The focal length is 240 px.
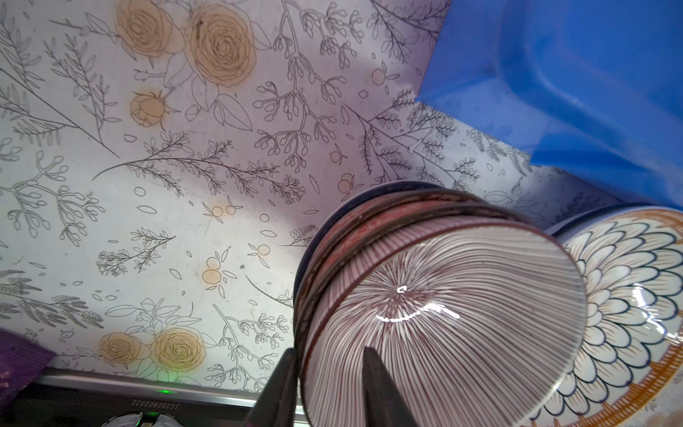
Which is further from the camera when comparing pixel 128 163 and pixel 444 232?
pixel 128 163

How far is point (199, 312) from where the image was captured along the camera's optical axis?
0.596 ft

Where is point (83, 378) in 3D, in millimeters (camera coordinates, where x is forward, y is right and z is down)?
(181, -189, 109)

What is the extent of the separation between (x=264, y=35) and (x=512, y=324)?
0.20m

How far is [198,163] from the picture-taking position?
0.508ft

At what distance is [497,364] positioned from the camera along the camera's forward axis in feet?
0.41

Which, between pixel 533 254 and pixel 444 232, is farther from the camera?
pixel 533 254

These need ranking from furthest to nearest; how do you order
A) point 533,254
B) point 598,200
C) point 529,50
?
point 598,200
point 533,254
point 529,50

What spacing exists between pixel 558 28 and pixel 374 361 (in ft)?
0.36

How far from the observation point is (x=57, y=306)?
6.51 inches

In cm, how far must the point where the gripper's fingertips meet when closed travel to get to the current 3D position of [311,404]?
1.8

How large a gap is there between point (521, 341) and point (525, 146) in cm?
12.2

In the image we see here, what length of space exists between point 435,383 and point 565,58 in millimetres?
142

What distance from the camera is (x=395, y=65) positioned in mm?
156

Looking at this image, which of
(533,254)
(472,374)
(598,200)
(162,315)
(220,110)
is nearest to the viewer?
(533,254)

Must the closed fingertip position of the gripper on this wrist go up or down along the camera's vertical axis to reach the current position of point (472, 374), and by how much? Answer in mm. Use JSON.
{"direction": "down", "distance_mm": 24}

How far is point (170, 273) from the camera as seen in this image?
17.1cm

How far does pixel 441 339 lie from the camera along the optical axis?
0.14 m

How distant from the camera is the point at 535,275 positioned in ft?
0.35

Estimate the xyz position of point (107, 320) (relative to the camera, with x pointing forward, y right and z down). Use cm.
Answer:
(17.3, -16.2, 6.5)

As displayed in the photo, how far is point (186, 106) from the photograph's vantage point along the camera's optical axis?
146 millimetres

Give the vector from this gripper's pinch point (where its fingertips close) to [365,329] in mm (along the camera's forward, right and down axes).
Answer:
(37, 20, 3)

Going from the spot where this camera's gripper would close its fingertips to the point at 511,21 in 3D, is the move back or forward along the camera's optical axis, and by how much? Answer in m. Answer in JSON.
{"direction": "back", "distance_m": 0.022}

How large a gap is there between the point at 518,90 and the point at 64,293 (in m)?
0.27

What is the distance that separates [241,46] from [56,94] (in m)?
0.11

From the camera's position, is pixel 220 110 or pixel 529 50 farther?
pixel 220 110

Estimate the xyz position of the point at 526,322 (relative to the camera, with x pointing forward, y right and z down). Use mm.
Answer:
(119, 97, 45)
